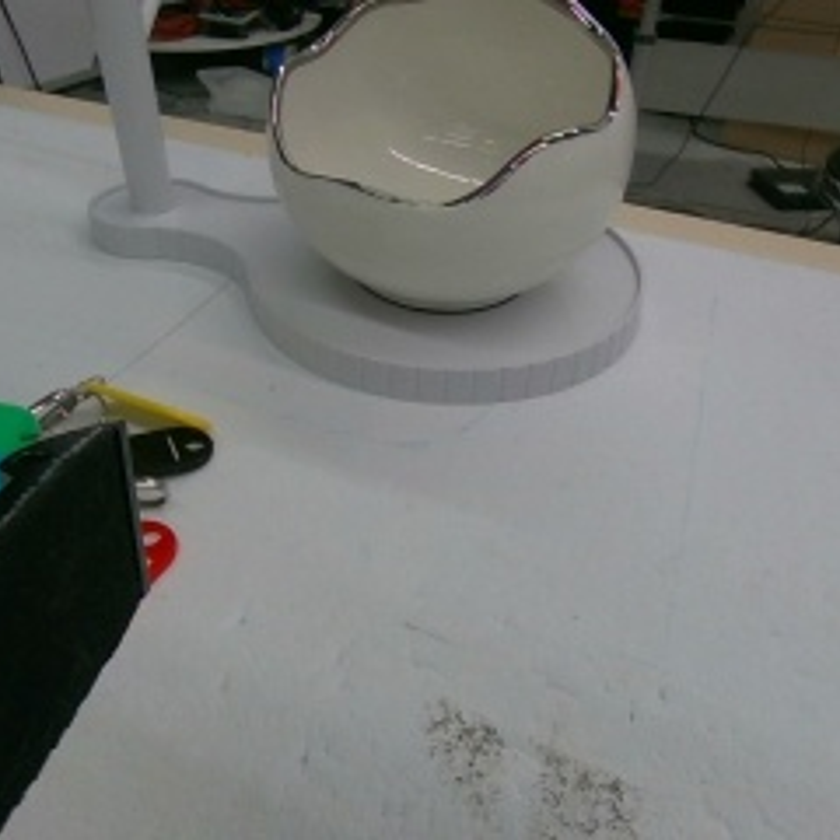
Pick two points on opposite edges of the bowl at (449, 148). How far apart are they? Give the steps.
Real size ≈ 12.1 cm
Opposite edges: (271, 155), (628, 155)
Apparent size = 628 − 271 = 357 px
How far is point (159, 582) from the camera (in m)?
0.21
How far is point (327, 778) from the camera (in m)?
0.17
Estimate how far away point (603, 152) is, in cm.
24.7
